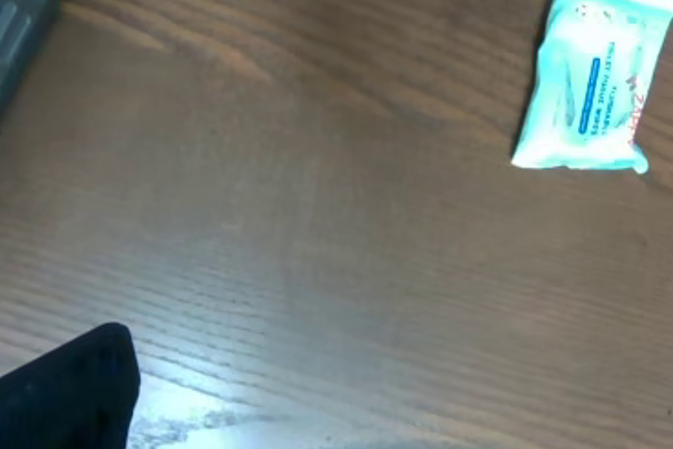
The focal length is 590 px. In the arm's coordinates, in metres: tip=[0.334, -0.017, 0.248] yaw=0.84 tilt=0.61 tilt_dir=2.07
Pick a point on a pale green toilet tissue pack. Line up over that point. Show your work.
Pale green toilet tissue pack: at (611, 19)
Spot straight below the gripper: (309, 256)
Offset right in the image ~ 0.178 m
Offset up in the image ~ 0.146 m
Image right, in the arm's axes = (cos(yaw), sin(yaw)) = (cos(0.84), sin(0.84)) = (0.667, 0.745)
Image up, in the arm's axes = (-sin(yaw), cos(yaw)) = (-0.745, 0.667)
Move = offset right * image right + offset up * image up = 0.178 * (0.667, 0.745) + 0.146 * (-0.745, 0.667) = (0.010, 0.230) m
Goal = tip + move = (0.334, -0.017) + (0.010, 0.230) = (0.344, 0.213) m
Length of the move = sqrt(0.010**2 + 0.230**2) = 0.230 m
Lined up to begin with (within 0.02 m)? 0.230 >= 0.02, so no
